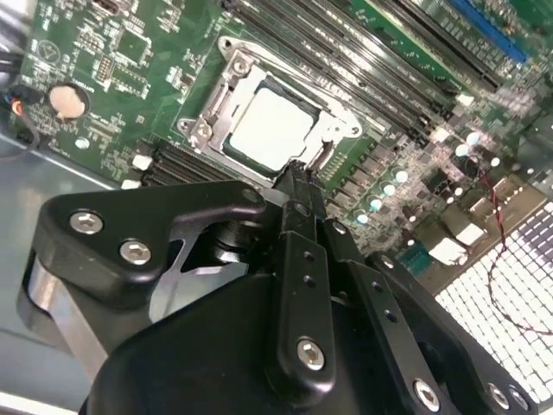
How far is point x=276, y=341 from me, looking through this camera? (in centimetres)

6.4 cm, roughly.

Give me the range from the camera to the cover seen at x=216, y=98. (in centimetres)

Around 20.3 cm.

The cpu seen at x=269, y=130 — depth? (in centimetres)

Roughly 21.2 cm.

